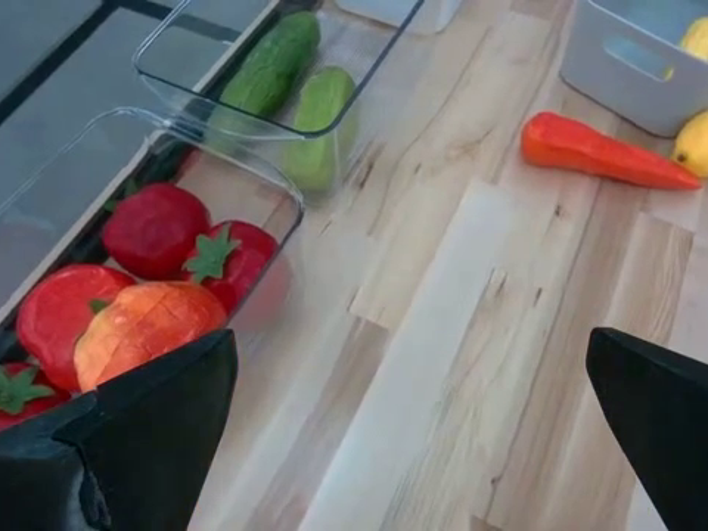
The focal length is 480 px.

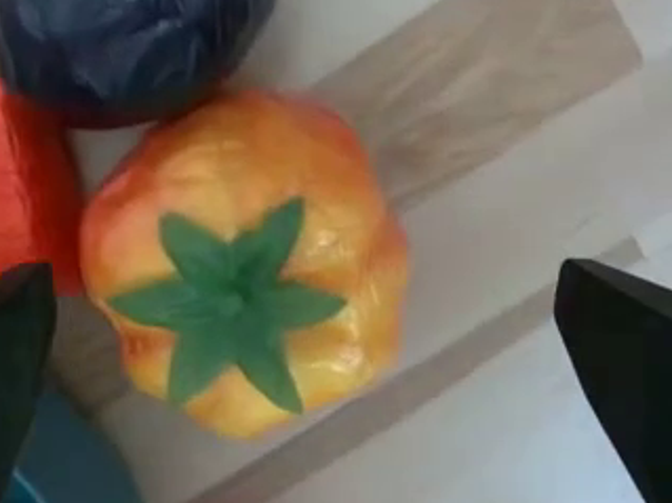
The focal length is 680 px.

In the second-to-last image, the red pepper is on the left.
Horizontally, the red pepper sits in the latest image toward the left.
